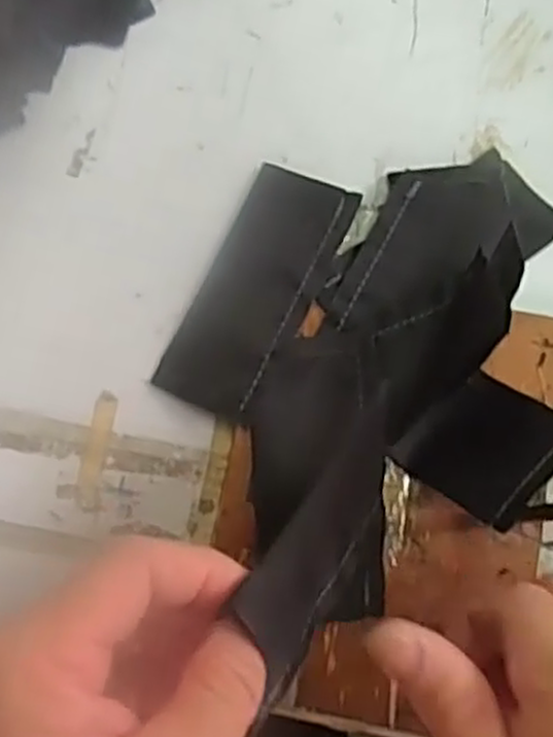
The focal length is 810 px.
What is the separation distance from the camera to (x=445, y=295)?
347mm

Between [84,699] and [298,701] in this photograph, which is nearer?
[84,699]

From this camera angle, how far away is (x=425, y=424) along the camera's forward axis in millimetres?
340

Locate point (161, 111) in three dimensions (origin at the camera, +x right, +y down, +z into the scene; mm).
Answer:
(-57, -127, 394)

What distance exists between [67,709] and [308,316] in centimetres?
20.6

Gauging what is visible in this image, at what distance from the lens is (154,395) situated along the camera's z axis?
0.368 meters

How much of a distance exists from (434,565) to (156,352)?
5.98 inches

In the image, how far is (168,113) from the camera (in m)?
0.394

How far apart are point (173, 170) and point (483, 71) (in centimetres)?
16.1

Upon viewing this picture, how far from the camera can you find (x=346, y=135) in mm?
388

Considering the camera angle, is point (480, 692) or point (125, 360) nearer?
point (480, 692)

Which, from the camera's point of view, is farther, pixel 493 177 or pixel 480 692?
pixel 493 177

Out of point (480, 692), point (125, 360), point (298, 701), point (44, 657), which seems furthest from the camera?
point (125, 360)

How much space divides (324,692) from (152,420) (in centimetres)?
13.3

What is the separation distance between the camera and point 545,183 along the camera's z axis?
37.6cm

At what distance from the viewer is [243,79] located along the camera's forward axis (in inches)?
15.50

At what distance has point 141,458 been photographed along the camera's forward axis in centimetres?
36.4

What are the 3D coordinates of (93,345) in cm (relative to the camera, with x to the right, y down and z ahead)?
(-8.3, -1.1, 37.5)

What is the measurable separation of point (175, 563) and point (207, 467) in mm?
153

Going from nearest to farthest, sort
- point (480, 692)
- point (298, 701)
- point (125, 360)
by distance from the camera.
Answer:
point (480, 692)
point (298, 701)
point (125, 360)

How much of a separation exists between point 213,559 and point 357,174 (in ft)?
0.743

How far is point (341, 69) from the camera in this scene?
39.3 centimetres

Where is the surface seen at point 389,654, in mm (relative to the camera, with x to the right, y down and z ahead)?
(31, 76, 225)
